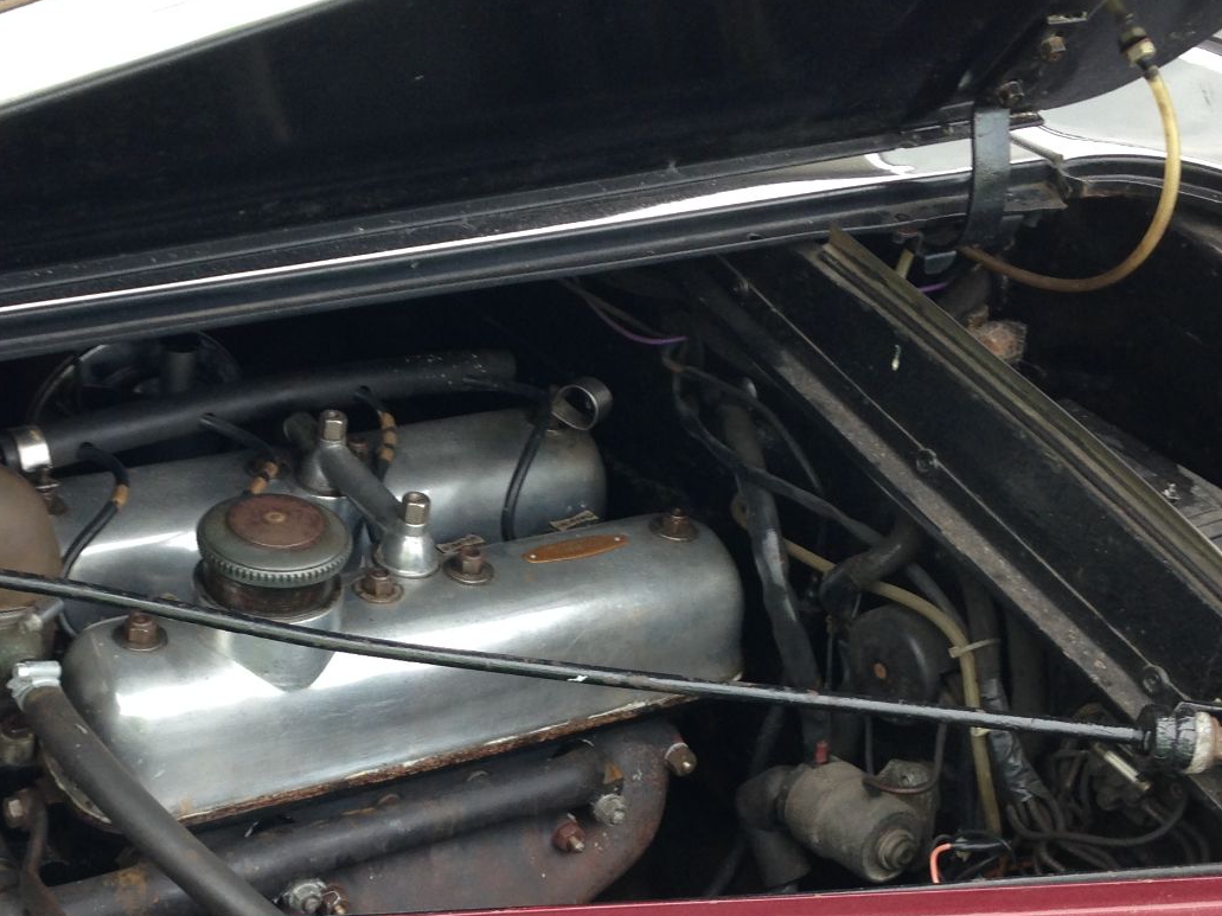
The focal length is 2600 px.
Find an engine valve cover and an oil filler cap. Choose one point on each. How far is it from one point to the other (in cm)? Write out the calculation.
Engine valve cover: at (411, 710), depth ≈ 175.4 cm
Oil filler cap: at (273, 544), depth ≈ 170.6 cm
Offset in the image plane ≈ 14.5 cm
Depth offset = 175.4 - 170.6 = 4.8 cm
Straight-line distance = √(offset in the image plane² + depth offset²) = √(14.5² + 4.8²) = 15.3 cm
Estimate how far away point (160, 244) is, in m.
1.651
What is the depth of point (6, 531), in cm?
166.0
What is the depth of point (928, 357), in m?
1.775
